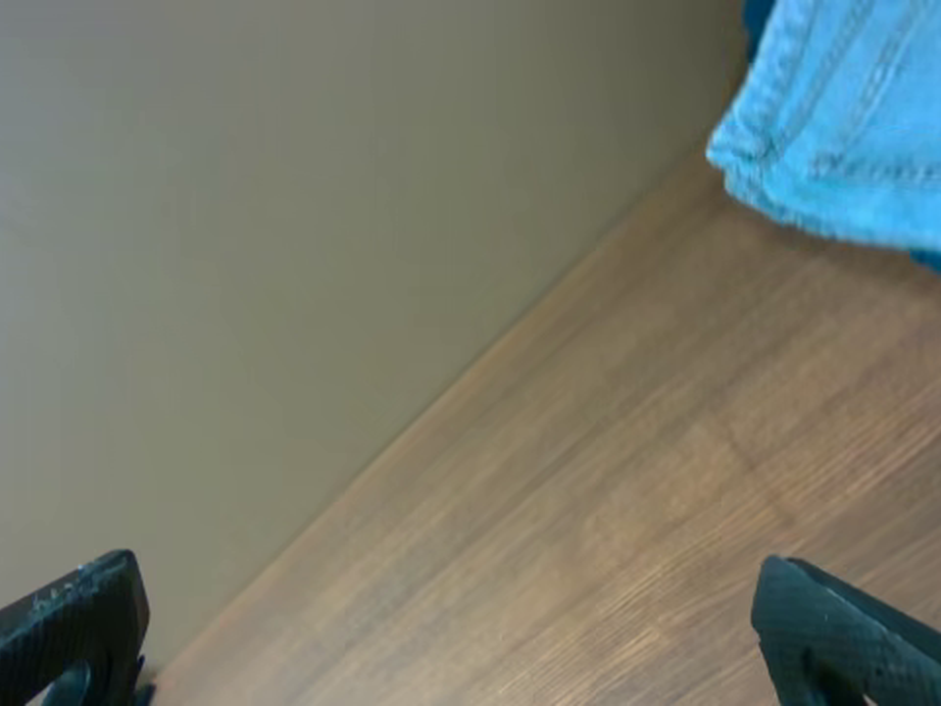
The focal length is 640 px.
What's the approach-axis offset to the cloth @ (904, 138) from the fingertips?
Approximately 10.7 inches.

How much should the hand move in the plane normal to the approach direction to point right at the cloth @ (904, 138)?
Right 8.9 inches, then up 1.4 inches.

